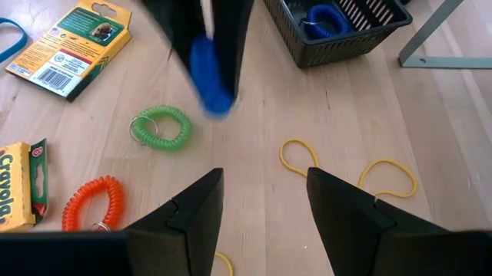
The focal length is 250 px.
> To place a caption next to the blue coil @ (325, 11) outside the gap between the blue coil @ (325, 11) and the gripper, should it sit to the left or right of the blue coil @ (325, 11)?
right
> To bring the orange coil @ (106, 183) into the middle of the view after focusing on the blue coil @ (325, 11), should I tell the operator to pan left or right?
left
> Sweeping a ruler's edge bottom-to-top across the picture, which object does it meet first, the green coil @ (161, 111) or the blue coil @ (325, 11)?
the green coil
